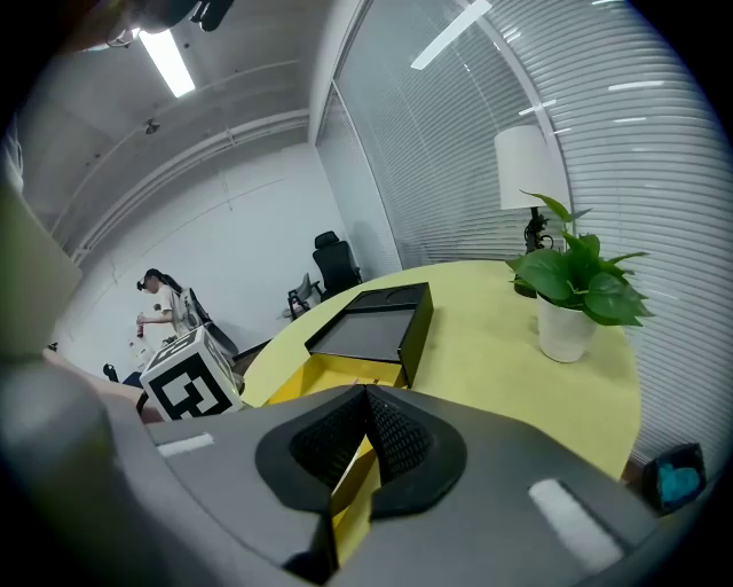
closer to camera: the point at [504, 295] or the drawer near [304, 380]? drawer near [304, 380]
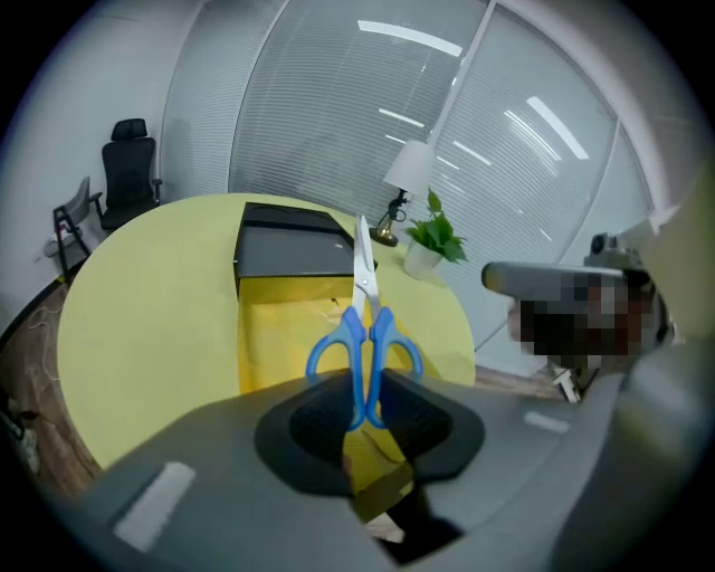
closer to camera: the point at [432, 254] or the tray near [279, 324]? tray near [279, 324]
